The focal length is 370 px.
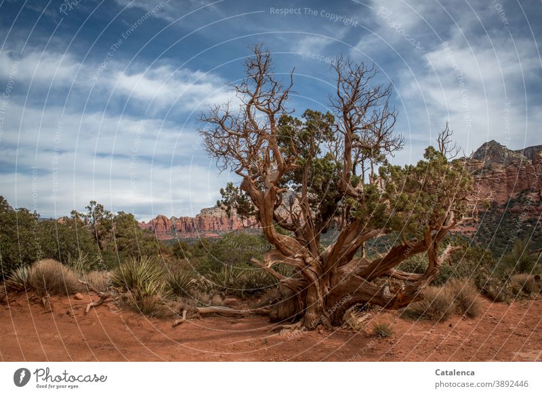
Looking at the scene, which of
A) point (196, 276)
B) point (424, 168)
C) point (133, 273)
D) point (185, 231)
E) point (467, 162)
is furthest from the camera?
point (185, 231)

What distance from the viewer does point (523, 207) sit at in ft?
111

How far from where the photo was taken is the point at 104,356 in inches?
329

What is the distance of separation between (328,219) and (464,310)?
5.24 m

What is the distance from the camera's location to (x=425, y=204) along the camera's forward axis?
27.5 ft

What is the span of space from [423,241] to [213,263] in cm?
1231

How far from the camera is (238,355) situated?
8891mm

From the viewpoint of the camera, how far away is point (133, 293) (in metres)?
12.1

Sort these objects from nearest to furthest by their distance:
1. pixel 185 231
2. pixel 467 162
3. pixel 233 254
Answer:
1. pixel 467 162
2. pixel 233 254
3. pixel 185 231

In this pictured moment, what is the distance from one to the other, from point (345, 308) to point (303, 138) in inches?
215

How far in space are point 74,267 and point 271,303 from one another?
7502 mm

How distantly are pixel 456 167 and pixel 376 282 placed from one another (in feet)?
16.4

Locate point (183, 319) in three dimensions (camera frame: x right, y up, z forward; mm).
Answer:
(-2664, -3732, 11430)

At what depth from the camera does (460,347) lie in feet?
30.1

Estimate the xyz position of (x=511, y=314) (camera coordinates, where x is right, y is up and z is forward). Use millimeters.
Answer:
(7791, -3780, 12117)

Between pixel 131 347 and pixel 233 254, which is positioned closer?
pixel 131 347

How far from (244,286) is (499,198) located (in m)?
40.4

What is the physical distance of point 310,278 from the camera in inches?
422

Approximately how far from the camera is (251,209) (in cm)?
1342

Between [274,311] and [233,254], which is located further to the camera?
[233,254]

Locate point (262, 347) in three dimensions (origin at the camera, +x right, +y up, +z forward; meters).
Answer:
(-0.22, -3.80, 9.48)

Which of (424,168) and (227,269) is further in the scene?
(227,269)

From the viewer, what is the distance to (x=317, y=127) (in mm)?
12141
